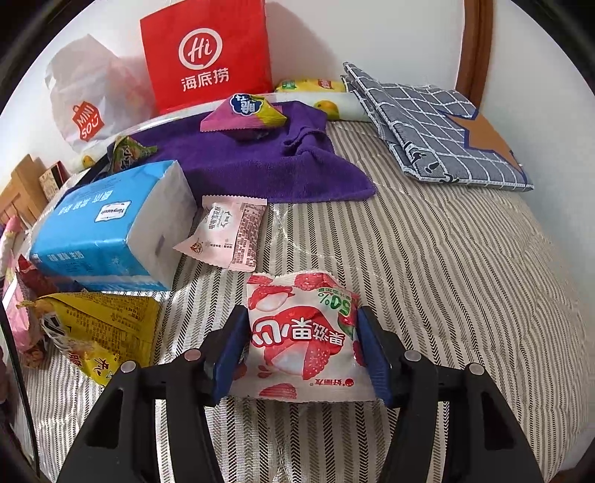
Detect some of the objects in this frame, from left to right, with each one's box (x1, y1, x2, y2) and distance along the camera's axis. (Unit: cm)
- green snack packet: [110, 136, 158, 174]; 23.2 cm
- purple towel: [133, 101, 376, 203]; 16.4 cm
- pink snack packet: [174, 195, 267, 272]; 14.2 cm
- pink yellow snack bag: [200, 94, 287, 140]; 22.8 cm
- yellow snack bag: [275, 79, 346, 93]; 34.6 cm
- gray checkered folded cloth: [344, 63, 534, 191]; 23.9 cm

